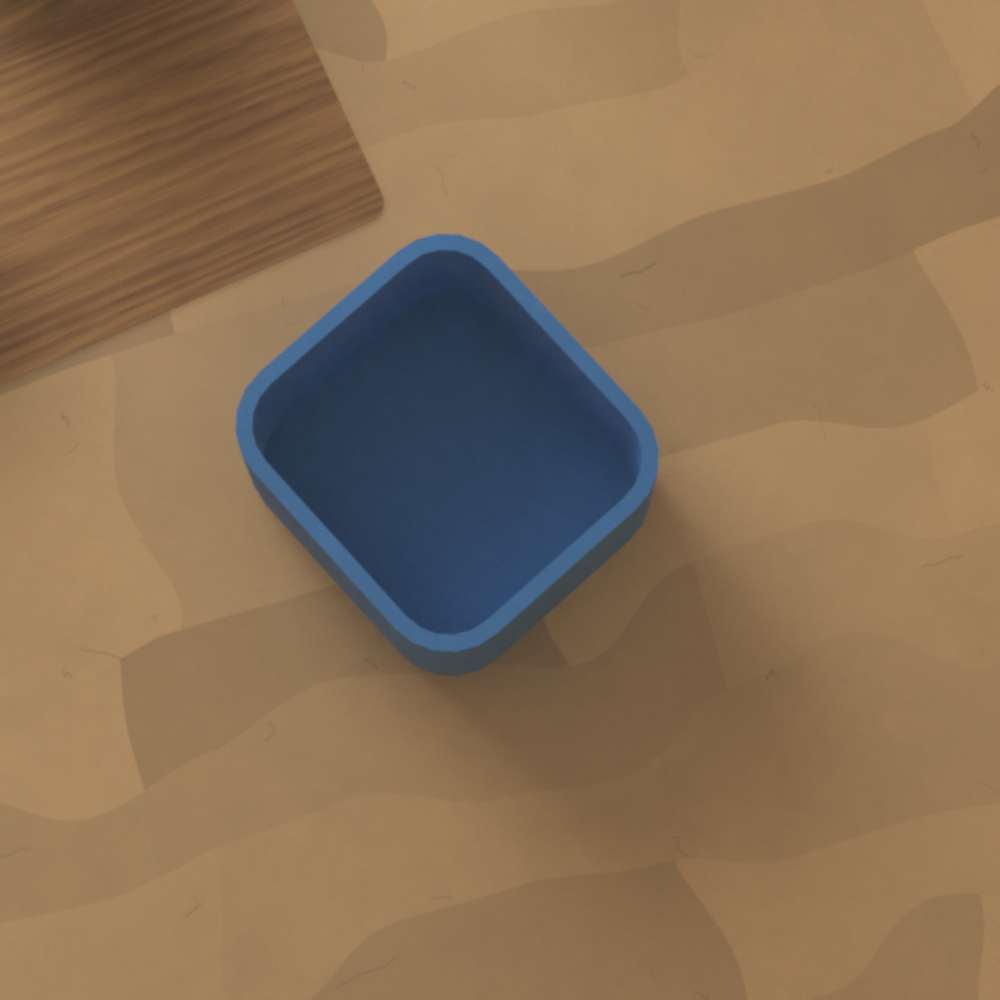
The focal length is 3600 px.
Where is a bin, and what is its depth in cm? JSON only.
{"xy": [448, 453], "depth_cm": 142.6}
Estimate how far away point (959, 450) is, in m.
1.429
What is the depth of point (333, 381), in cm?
143.1
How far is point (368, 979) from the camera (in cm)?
139.4
